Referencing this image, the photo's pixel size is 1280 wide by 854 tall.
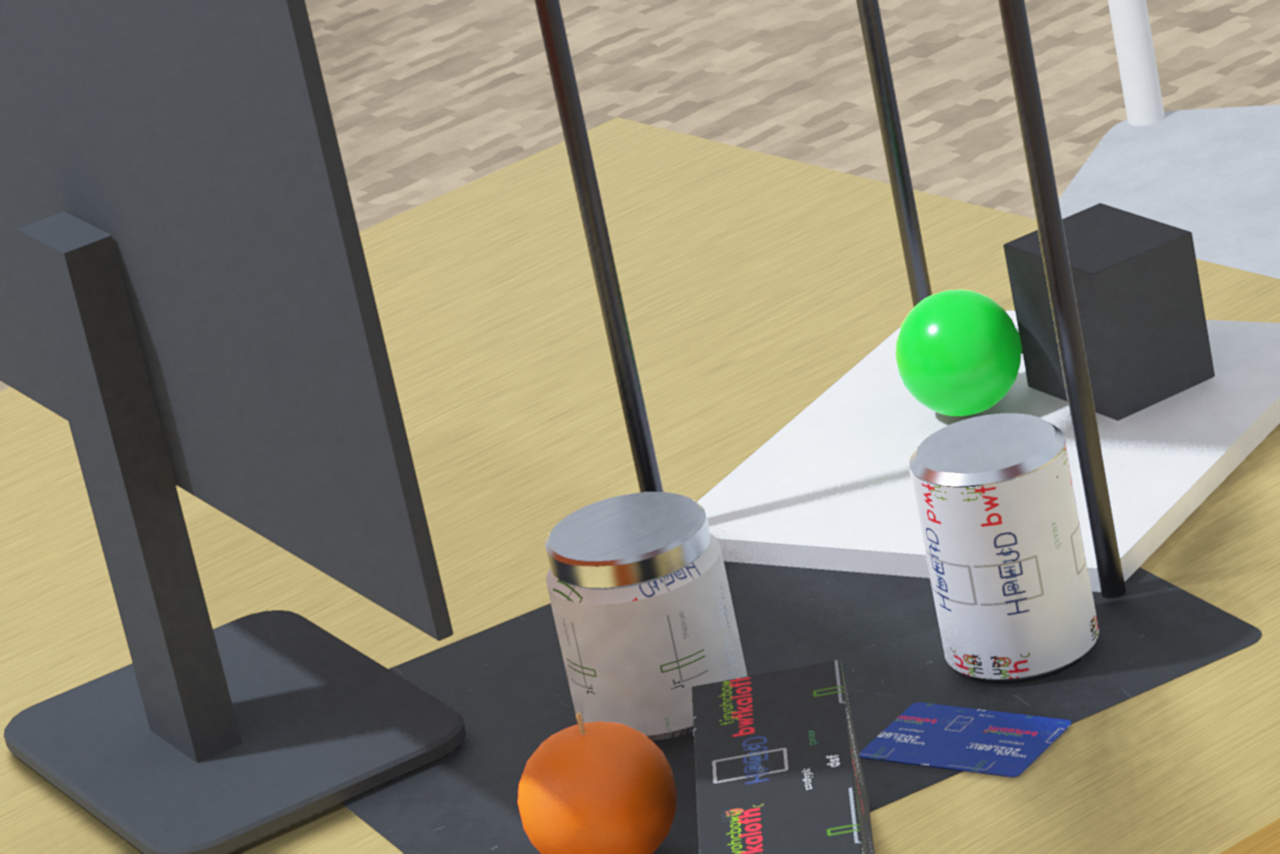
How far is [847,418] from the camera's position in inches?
97.28

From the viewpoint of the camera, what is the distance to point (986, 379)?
240.9 centimetres

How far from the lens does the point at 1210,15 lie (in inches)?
202.05

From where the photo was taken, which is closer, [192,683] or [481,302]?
[192,683]

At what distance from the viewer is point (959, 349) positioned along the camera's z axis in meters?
2.403

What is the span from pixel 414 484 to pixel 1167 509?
0.483 m

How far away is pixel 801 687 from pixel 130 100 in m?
0.399

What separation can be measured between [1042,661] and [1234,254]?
1121mm

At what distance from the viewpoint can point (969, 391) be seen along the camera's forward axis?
241.1cm

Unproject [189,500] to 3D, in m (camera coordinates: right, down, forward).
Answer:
(-0.252, 0.041, 2.582)

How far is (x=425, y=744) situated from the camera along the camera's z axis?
221.6cm

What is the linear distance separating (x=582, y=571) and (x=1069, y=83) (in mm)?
2930

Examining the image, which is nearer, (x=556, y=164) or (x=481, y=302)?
(x=481, y=302)

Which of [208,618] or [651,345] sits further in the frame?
[651,345]

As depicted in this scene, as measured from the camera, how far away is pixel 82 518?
8.491ft

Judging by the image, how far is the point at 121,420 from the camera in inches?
85.79

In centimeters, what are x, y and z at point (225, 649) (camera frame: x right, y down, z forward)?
(-21.2, 11.4, 236.2)
